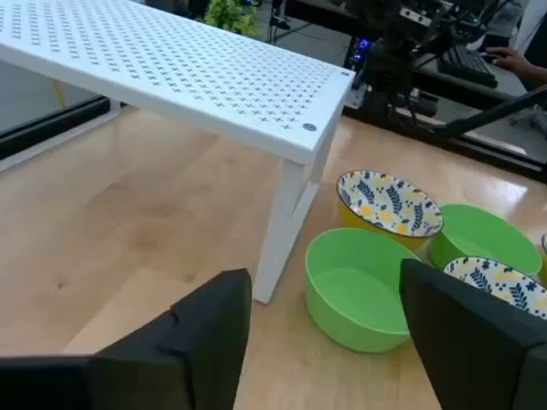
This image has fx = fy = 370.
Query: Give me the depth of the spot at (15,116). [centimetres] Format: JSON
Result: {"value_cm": 44.6}
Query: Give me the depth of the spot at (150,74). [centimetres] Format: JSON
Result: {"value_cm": 27.4}
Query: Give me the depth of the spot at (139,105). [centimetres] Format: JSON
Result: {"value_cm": 25.2}
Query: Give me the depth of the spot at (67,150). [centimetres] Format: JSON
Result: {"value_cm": 45.3}
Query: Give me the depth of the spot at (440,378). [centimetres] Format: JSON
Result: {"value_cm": 8.2}
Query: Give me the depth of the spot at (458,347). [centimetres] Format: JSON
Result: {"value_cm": 7.4}
